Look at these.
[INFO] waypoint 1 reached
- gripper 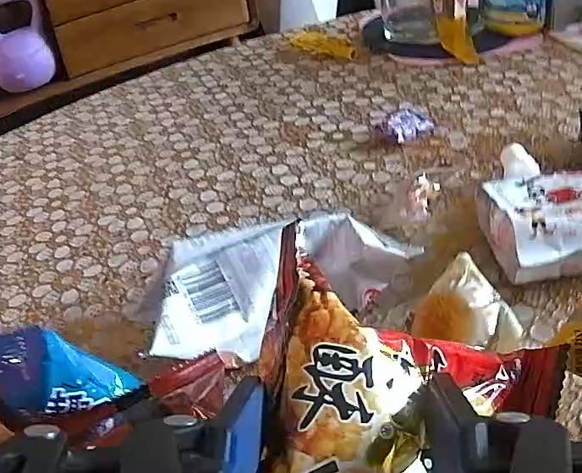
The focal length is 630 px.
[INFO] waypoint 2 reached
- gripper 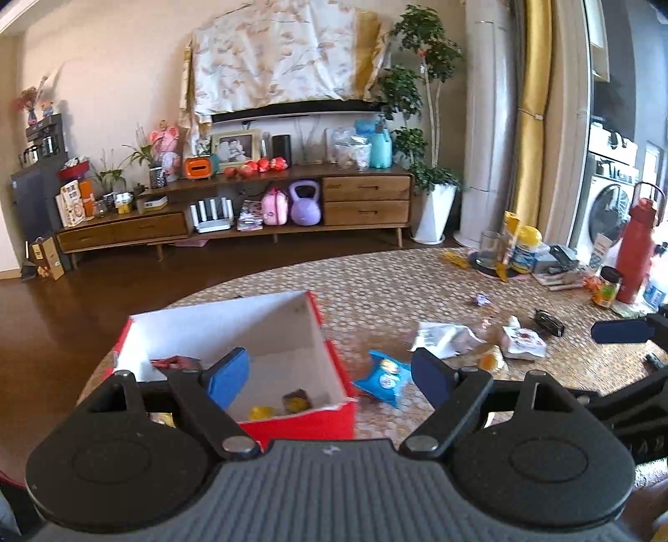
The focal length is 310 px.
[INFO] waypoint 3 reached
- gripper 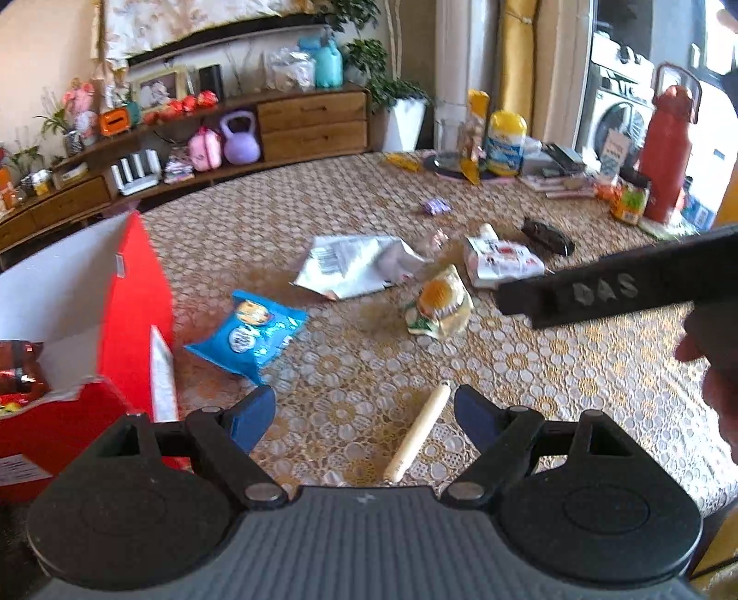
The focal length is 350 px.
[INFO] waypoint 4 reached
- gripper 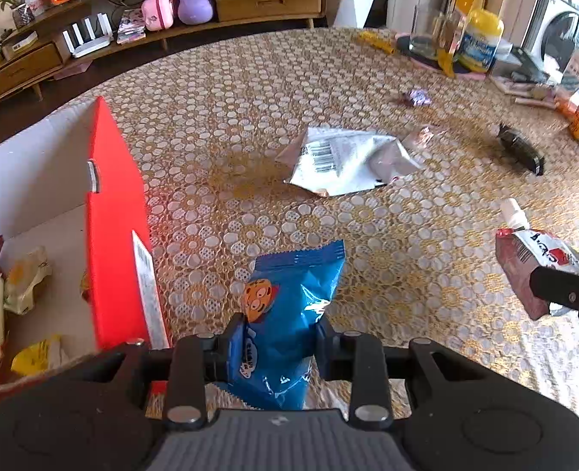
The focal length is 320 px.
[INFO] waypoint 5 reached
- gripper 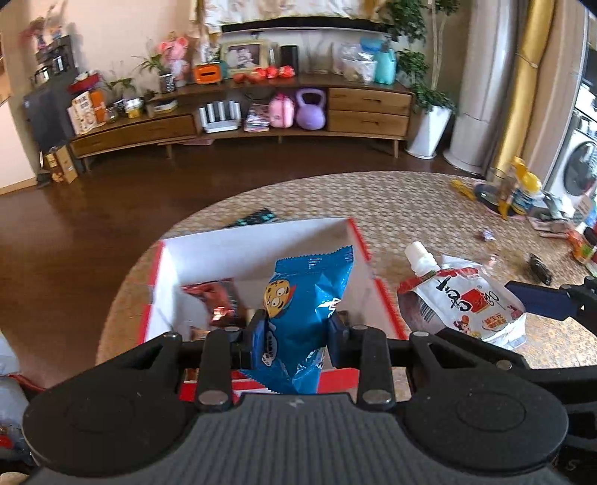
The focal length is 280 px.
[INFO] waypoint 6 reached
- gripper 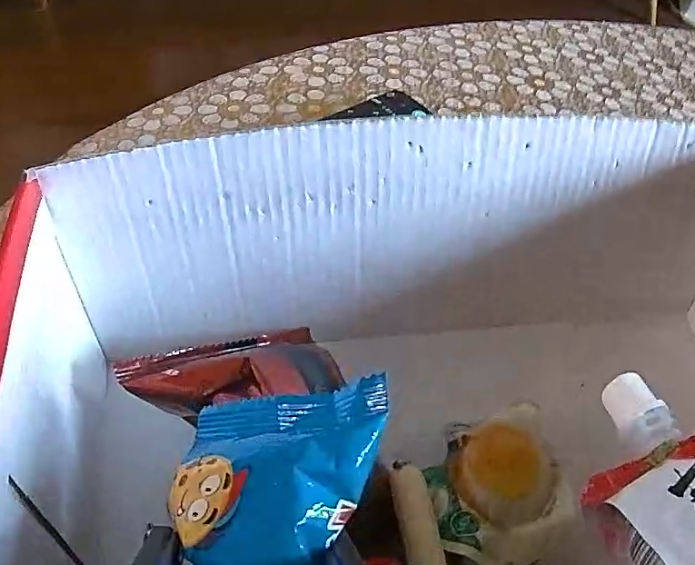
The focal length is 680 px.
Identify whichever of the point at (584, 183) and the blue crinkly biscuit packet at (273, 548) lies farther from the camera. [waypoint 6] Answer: The point at (584, 183).
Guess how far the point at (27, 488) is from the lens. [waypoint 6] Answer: Around 7 inches.
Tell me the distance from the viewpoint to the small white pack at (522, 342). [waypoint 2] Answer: Around 17 inches.
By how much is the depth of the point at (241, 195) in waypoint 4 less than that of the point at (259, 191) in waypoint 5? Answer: 13 inches.
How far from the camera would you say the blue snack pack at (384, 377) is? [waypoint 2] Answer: Around 15 inches.
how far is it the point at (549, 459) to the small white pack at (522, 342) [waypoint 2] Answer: Around 18 inches.
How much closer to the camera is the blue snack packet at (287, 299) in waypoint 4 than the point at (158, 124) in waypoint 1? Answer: 14 inches.
